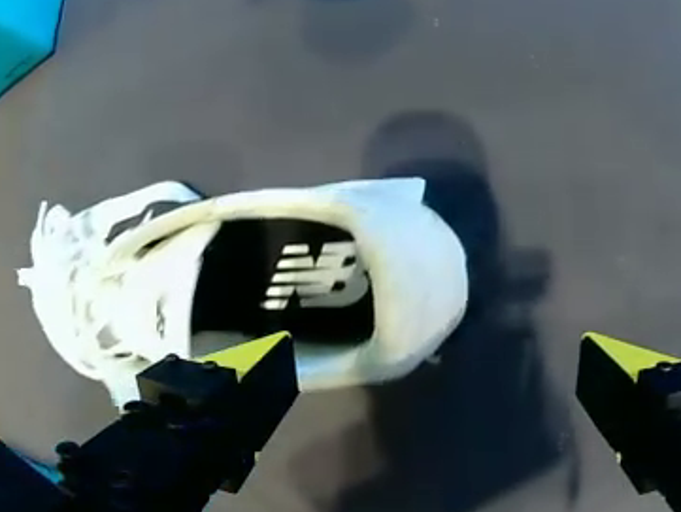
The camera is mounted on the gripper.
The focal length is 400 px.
The dark insole at (293,274) is at a depth of 19cm.
Along the camera's viewing axis, the spot at (340,61) is 21cm out.
The image puts the spot at (570,116) at a depth of 19cm.
Along the camera's viewing axis, the spot at (317,427) is 24cm out.
Seen from the camera, the spot at (221,87) lies at a depth of 23cm.
The spot at (151,180) is farther from the camera than the spot at (606,23) by 7cm.
The distance between the camera and the spot at (210,110) comes out to 24cm.
